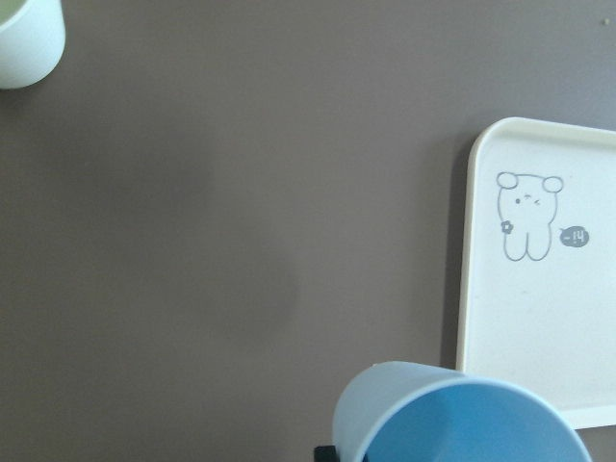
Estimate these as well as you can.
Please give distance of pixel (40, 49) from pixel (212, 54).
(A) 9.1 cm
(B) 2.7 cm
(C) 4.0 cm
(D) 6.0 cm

A

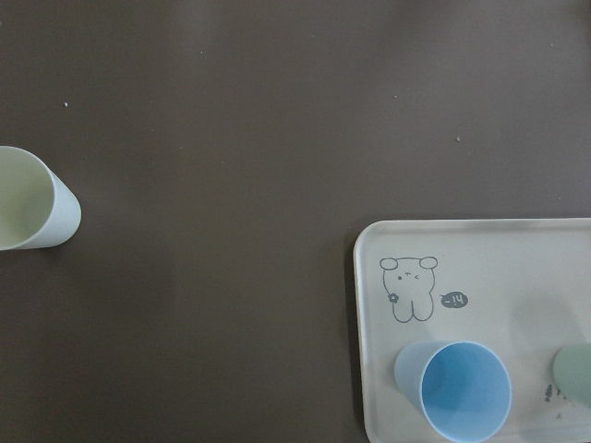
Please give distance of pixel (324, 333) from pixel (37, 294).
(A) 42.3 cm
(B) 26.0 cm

B

